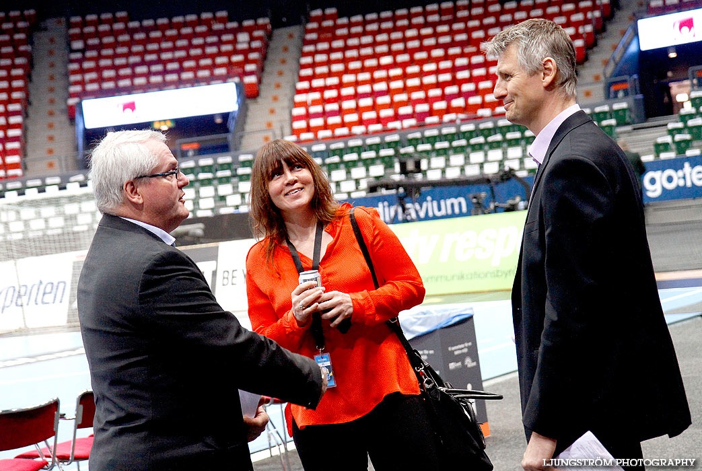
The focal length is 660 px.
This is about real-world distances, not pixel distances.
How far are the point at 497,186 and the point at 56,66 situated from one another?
1737cm

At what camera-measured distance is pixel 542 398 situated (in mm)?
1488

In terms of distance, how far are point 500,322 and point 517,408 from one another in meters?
2.71

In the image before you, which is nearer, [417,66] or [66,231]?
[66,231]

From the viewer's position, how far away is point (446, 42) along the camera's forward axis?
67.3ft

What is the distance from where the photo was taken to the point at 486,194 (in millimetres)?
11961

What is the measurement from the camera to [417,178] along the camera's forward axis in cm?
1288

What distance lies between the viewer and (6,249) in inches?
324

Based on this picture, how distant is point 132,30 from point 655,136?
1752 centimetres

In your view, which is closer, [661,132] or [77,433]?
[77,433]

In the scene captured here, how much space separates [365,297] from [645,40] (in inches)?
735

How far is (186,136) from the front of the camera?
22.5 meters

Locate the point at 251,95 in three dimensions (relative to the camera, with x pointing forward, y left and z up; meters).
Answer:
(21.11, 3.20, 4.51)

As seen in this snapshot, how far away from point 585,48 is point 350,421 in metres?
19.2

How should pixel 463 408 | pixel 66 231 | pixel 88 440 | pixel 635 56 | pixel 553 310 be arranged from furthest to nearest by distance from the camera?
1. pixel 635 56
2. pixel 66 231
3. pixel 88 440
4. pixel 463 408
5. pixel 553 310

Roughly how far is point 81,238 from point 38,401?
2.98m

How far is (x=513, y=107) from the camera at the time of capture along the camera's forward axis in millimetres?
1729

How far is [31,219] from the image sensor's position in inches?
325

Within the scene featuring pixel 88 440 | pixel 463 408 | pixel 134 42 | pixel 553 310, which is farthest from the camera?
pixel 134 42

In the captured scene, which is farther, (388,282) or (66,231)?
(66,231)

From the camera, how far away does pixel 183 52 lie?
71.8 feet

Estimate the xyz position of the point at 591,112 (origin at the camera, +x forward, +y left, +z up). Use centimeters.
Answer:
(1507, -552, 282)

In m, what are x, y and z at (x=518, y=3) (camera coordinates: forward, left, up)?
(21.00, -5.35, 7.40)
